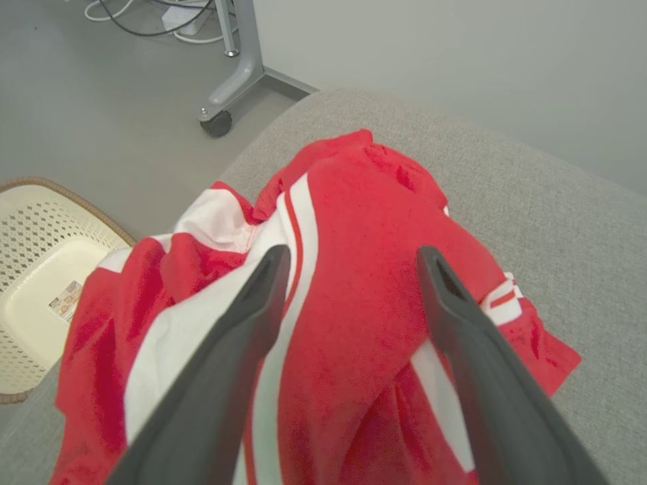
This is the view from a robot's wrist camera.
> For my depth test, please say which of the garment located at (x=350, y=202) and the floor located at (x=67, y=81) is the farther object.
the floor
> Which sits further from the lens, the surface at (x=545, y=277) or the surface at (x=372, y=63)?
the surface at (x=372, y=63)
> From the camera's point of view, is the surface at (x=445, y=120) or the surface at (x=44, y=405) farther away?
the surface at (x=445, y=120)
> i need the depth for the surface at (x=543, y=324)
around 19.6 cm
> Checking: how far is the surface at (x=635, y=346) from my camera right now?
around 18.7 cm
> Find the depth of the surface at (x=153, y=113).
around 83.8 cm
